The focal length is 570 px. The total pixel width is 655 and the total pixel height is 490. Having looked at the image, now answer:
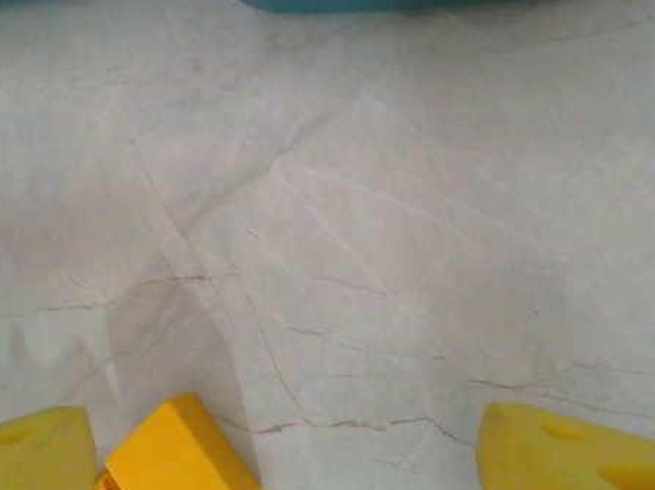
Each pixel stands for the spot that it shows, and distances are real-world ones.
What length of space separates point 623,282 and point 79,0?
0.213 metres

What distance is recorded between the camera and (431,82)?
6.85 inches

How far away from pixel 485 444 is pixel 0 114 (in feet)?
0.724

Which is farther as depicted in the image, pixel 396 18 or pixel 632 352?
pixel 396 18

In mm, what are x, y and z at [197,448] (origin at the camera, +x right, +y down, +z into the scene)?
(-38, 60, 168)

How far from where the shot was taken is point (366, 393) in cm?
17.1

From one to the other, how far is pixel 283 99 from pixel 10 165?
0.386 feet

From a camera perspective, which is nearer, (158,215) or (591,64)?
(591,64)

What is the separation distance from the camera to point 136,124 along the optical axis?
202 mm

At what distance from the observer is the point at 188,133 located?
0.196 metres

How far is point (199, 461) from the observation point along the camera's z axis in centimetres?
16.8

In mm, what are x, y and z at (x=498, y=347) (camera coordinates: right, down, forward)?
(46, 28, 163)

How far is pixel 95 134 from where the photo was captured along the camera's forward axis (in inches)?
8.16

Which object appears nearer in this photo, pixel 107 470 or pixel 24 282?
pixel 107 470

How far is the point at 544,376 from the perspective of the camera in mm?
159

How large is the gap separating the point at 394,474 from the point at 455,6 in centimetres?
13.9

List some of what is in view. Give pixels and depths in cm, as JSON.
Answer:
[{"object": "yellow lego", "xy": [180, 468], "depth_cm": 16.9}]

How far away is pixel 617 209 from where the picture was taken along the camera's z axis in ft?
0.517
